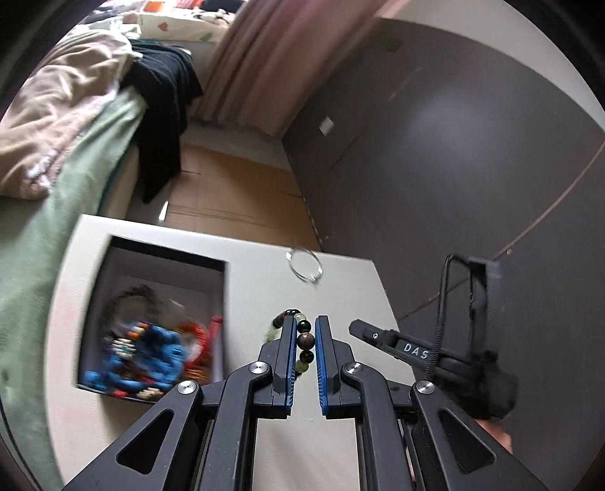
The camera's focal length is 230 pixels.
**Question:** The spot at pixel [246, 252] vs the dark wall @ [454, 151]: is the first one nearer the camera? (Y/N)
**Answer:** Y

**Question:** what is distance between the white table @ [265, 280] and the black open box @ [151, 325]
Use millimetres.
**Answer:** 147

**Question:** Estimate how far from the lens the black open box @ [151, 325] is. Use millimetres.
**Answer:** 131

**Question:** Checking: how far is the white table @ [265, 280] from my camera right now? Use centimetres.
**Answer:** 26.3

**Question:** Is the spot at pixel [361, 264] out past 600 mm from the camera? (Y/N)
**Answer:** N

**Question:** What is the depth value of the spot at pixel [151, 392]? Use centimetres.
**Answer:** 9.8

